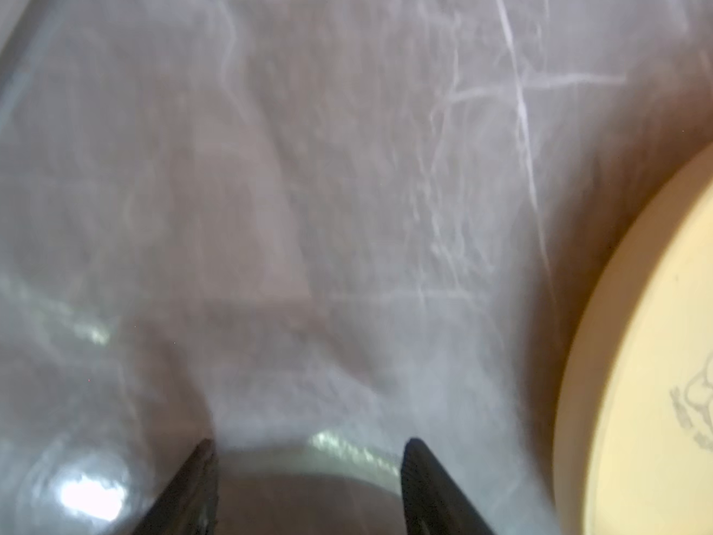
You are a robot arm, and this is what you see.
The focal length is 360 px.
How distant is the point at column 296, row 11 from the point at column 118, row 425? [inches] Return JSON.
Answer:
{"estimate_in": 4.1}
which is nearer, the point at column 612, row 514 or the point at column 296, row 11
Return JSON.
Answer:
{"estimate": "point at column 296, row 11"}
Could you tell me how far apart the point at column 654, row 234 and the point at column 612, row 514 really are? [inches] Return JSON.
Answer:
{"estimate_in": 4.3}
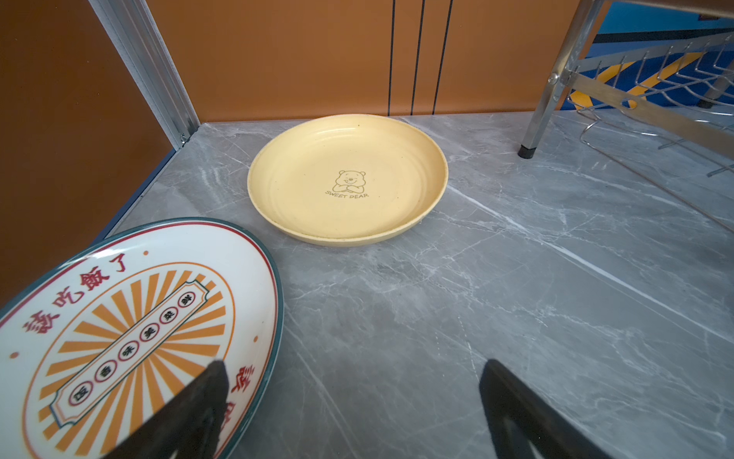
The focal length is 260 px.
How distant is the point at column 477, row 122 from the point at column 212, row 291? [inches] Return JSON.
Answer:
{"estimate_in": 14.9}
which is nearer, the point at column 424, row 167 or the point at column 477, row 122
Return JSON.
Answer:
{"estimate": "point at column 424, row 167"}
Could you tell me how far apart the point at column 384, row 165 and the point at column 100, row 302 really are? [inches] Return JSON.
Answer:
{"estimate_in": 10.9}
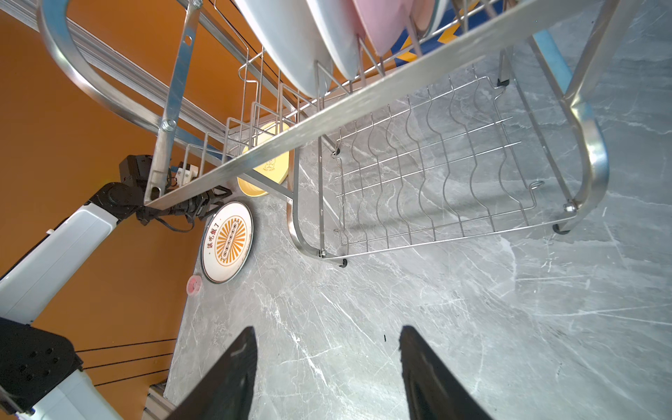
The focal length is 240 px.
How distant is the point at column 66, row 300 from the point at column 309, row 218? [inches] Return JSON.
Answer:
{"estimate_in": 21.8}
which is nearer, the point at column 596, row 151 or the point at column 595, row 396
Return JSON.
Answer:
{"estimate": "point at column 596, row 151"}
Could you tell me how far apart the point at column 306, row 287 and the point at column 595, row 396 really are? [inches] Return JSON.
Answer:
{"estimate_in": 15.3}
